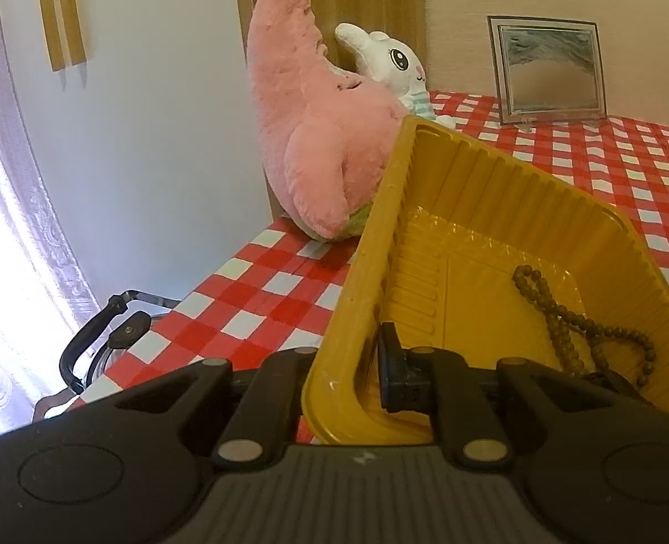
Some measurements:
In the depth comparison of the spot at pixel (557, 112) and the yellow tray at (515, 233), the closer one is the yellow tray at (515, 233).
